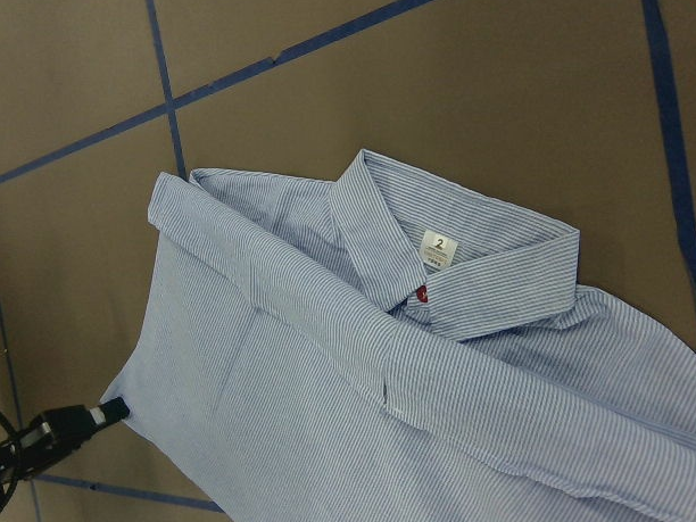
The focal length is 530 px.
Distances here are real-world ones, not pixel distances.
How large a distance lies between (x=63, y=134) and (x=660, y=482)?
624mm

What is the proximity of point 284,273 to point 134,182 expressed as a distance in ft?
0.69

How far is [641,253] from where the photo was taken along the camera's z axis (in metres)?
0.31

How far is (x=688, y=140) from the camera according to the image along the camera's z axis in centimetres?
29.0

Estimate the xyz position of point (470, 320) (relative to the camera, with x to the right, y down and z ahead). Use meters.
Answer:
(0.083, 0.040, 0.360)

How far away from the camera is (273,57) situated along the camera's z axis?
0.42 metres

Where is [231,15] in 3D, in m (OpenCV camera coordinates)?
(-0.098, -0.208, 0.442)

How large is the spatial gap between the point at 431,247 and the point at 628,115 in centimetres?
14.4

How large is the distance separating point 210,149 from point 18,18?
341 mm

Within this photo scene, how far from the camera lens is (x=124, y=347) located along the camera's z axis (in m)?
0.56

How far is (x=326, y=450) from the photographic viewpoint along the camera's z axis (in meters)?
0.43

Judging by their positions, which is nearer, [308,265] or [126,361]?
[308,265]

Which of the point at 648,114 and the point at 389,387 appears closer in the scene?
the point at 648,114

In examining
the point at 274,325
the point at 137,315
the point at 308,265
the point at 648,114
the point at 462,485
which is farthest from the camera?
the point at 137,315

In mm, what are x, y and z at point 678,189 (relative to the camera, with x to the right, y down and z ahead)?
(186, -40, 295)

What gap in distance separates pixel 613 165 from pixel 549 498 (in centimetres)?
21.0

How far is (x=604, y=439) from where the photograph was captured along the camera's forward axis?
30.1 cm

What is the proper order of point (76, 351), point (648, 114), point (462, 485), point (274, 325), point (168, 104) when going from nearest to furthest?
point (648, 114), point (462, 485), point (274, 325), point (168, 104), point (76, 351)

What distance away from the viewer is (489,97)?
341mm

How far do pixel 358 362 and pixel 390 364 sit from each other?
31mm

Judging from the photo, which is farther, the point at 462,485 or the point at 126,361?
the point at 126,361

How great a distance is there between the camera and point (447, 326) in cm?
37.0

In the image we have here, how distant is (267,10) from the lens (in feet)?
1.39
